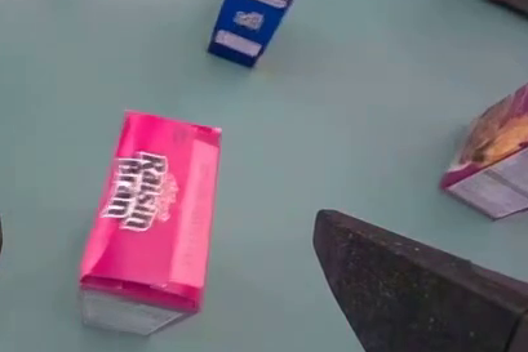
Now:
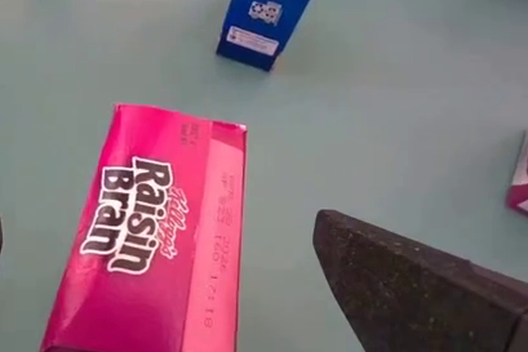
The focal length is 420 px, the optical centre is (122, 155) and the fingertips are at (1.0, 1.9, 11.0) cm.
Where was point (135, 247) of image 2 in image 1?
[141, 213]
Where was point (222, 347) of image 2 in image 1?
[196, 278]
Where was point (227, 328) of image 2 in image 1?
[200, 266]
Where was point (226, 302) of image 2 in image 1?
[200, 250]
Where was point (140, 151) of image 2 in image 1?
[144, 147]
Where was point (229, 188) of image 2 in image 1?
[205, 174]
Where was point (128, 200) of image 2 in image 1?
[136, 181]
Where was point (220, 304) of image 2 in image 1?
[195, 251]
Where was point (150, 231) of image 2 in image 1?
[151, 203]
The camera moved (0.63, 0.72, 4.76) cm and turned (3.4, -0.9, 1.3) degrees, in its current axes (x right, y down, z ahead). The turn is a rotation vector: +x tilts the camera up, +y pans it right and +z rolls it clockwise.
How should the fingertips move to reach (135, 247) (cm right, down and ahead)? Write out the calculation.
Same point in image 1: (141, 213)
Lens distortion: small
Corrected for the turn = (141, 213) rotated by (-3.4, 0.9, -1.3) degrees = (149, 238)
Parallax in x = 149 - 135 = 14 px
Pixels from centre = 149 - 122 = 27 px
Depth = (focal length * move right - pixels from centre * move ahead) / parallax = (420 * 0.63 - 27 * 4.76) / 14 = (264.6 - 128.52) / 14 = 136.08 / 14 = 9.7 cm
Right of the camera = (x - centre x) * depth / focal length = (135 - 122) * 9.7 / 420 = 0.3 cm
Down from the camera = (y - centre y) * depth / focal length = (247 - 155) * 9.7 / 420 = 2.1 cm
Offset = (right, down, depth) - fingertips = (0.3, 2.1, 9.7) - (1.0, 1.9, 11.0) = (-0.7, 0.2, -1.3) cm
Would closing now pinch that exact spot? yes
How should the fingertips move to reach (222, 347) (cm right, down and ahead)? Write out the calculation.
Same point in image 1: (196, 278)
Lens distortion: small
Corrected for the turn = (196, 278) rotated by (-3.4, 0.9, -1.3) degrees = (207, 304)
Parallax in y = 304 - 347 = -43 px
Pixels from centre = 304 - 155 = 149 px
Depth = (focal length * move down - pixels from centre * move ahead) / parallax = (420 * 0.72 - 149 * 4.76) / (-43) = (302.4 - 709.24) / (-43) = -406.84 / (-43) = 9.5 cm
Right of the camera = (x - centre x) * depth / focal length = (222 - 122) * 9.5 / 420 = 2.3 cm
Down from the camera = (y - centre y) * depth / focal length = (347 - 155) * 9.5 / 420 = 4.3 cm
Offset = (right, down, depth) - fingertips = (2.3, 4.3, 9.5) - (1.0, 1.9, 11.0) = (1.3, 2.4, -1.5) cm
Would closing now pinch that exact spot? no
